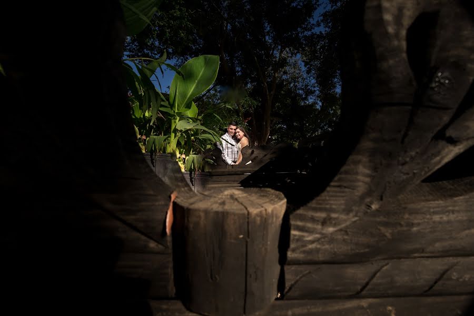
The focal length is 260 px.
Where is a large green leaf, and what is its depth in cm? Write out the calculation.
Pixel: (194, 79)
Edge pixels: (173, 104), (215, 55)
Size in pixels = √((215 - 173)² + (104 - 55)²) = 65 px
Actual size ≈ 71.9 cm
Depth = focal length × actual size / size in pixels = 260 × 71.9 / 65 = 287.6 cm
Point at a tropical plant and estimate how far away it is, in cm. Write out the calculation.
Pixel: (174, 110)
Edge pixels: (164, 54), (184, 169)
Size in pixels = √((184 - 164)² + (169 - 54)²) = 117 px
Actual size ≈ 131.9 cm
Depth = focal length × actual size / size in pixels = 260 × 131.9 / 117 = 293.1 cm
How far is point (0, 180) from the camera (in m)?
1.032
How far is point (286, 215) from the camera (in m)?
1.117
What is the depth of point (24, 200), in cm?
104.5
